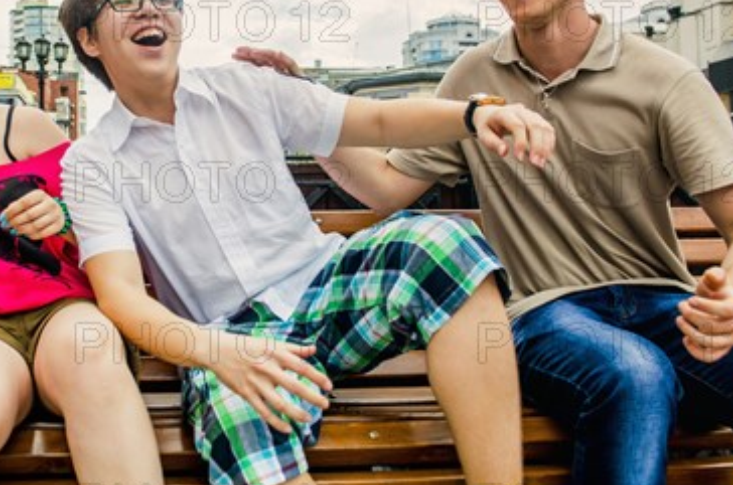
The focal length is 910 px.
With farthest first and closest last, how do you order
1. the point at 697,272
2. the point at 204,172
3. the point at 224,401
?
the point at 697,272
the point at 204,172
the point at 224,401

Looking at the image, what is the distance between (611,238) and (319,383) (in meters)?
1.15

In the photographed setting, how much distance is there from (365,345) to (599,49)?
1162 millimetres

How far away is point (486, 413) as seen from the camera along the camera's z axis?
2.12 metres

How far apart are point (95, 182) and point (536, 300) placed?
4.07 feet

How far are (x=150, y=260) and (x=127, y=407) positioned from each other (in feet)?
1.92

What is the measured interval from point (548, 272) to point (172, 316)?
3.69 ft

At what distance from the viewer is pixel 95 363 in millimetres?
2041

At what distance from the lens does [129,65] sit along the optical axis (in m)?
2.39

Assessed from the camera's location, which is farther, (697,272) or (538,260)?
(697,272)

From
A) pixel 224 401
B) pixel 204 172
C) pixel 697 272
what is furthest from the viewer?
pixel 697 272

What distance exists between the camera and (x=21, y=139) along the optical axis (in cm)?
263

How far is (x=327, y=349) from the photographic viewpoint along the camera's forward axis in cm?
234

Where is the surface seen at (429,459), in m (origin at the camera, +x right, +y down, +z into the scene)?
(0.15, 0.53, 2.24)

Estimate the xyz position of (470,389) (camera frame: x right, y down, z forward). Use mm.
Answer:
(233, 335, 2118)

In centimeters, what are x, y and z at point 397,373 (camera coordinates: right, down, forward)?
(9, 40, 281)

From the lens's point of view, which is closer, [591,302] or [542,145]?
[542,145]

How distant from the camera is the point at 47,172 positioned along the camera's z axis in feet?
8.49

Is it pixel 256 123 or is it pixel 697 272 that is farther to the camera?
pixel 697 272

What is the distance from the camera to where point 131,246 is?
89.3 inches

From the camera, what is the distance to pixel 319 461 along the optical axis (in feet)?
7.11

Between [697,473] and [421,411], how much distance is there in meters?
0.68

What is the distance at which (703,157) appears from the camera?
8.47 ft
